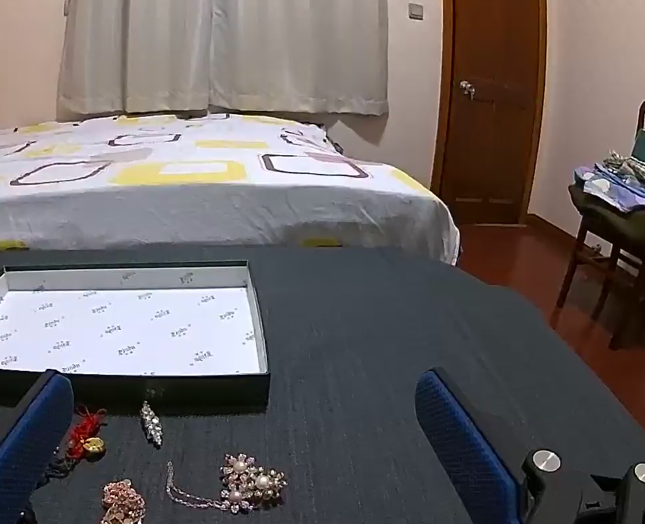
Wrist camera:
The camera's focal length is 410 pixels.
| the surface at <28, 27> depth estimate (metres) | 1.50 |
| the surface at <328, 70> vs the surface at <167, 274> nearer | surface at <167, 274> |
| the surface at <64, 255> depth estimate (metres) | 0.60 |
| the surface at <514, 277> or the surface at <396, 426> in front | surface at <396, 426> |
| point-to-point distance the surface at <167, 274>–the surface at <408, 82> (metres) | 2.02 |
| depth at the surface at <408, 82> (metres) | 2.10 |
